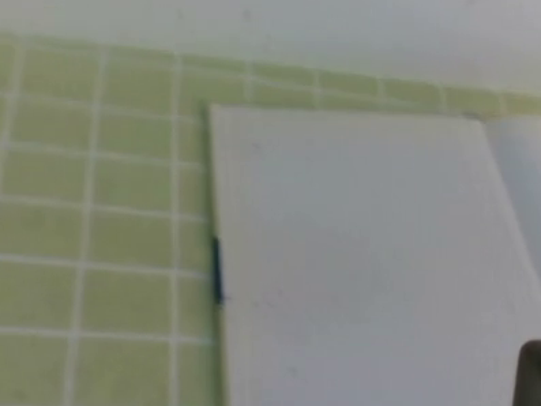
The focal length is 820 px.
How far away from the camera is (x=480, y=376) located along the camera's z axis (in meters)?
0.460

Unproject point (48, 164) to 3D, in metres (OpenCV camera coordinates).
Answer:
(-0.132, -0.023, 0.488)

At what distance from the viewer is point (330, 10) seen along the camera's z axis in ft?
1.761

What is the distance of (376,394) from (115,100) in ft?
0.833

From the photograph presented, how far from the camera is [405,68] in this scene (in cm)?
59.3

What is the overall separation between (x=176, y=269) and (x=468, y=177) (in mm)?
221

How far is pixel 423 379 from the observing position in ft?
1.473

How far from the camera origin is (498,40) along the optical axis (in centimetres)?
57.5

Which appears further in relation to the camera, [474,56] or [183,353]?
[474,56]

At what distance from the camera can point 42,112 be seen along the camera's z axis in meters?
0.515

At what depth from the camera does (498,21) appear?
1.832ft

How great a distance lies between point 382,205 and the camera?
1.724ft

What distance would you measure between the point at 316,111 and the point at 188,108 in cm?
8.9

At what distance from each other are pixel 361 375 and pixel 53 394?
15.9 centimetres

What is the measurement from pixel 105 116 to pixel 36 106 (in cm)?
4.3

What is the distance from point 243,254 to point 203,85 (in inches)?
5.98

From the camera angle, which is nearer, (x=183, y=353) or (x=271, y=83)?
(x=183, y=353)

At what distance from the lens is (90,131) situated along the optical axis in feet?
1.691

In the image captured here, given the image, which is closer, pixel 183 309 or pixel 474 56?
pixel 183 309

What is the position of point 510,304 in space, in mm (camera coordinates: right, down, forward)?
(144, 61, 500)

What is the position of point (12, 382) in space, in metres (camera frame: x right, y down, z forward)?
(-0.123, 0.086, 0.394)
